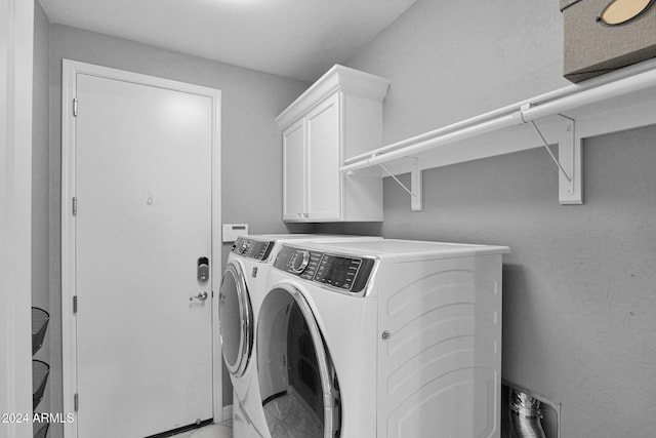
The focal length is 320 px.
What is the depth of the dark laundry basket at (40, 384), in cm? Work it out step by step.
Edge pixels: (34, 358), (34, 411)
Physical size ≈ 21.9 cm
Size in pixels = 411 - 358 = 53 px
Depth = focal length * physical size / size in pixels = 320 * 21.9 / 53 = 132.2 cm
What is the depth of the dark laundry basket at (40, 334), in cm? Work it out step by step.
Edge pixels: (34, 306), (34, 355)
Physical size ≈ 20.3 cm
Size in pixels = 355 - 306 = 49 px
Depth = focal length * physical size / size in pixels = 320 * 20.3 / 49 = 132.6 cm
